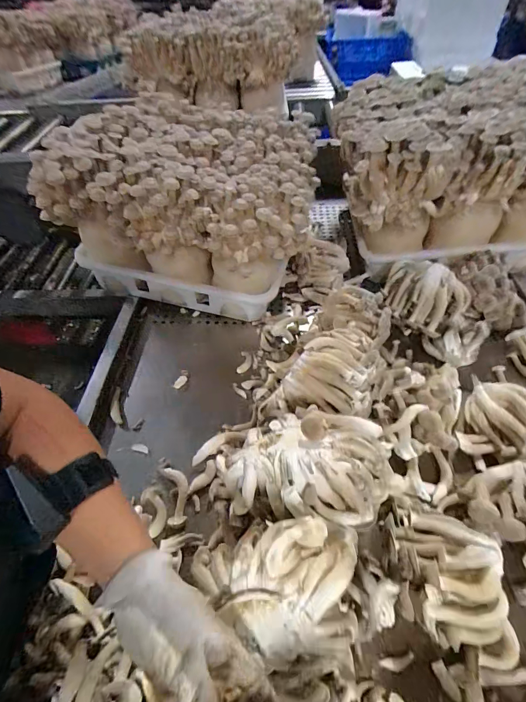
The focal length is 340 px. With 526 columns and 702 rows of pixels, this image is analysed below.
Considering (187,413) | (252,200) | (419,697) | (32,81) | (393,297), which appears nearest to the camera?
(419,697)

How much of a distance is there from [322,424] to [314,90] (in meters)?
1.817

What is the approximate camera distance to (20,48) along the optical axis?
6.270 feet

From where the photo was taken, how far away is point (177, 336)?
2.496 feet

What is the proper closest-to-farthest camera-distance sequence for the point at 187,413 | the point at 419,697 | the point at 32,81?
the point at 419,697, the point at 187,413, the point at 32,81

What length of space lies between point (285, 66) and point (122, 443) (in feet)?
3.702

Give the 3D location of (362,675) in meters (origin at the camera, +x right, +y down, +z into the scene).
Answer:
(0.111, 0.363, 0.385)

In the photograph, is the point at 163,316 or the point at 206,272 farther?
the point at 163,316

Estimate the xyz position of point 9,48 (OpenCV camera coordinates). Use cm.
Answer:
(-140.4, -167.3, 189.7)

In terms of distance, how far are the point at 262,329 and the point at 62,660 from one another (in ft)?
1.894

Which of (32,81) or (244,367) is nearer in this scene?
(244,367)

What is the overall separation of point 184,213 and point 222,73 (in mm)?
730

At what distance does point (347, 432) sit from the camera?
1.334 ft

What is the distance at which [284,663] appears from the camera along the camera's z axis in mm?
324

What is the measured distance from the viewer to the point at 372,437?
0.401 m

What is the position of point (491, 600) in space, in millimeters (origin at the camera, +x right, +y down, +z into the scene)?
(233, 254, 350)

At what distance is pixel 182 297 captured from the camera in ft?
2.541

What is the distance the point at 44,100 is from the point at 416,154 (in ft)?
6.056

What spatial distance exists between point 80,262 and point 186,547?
0.633 m

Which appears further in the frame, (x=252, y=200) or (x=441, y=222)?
(x=441, y=222)

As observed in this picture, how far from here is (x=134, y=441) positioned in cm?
59.0

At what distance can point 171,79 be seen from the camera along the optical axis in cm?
105.7

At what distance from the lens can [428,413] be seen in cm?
50.9
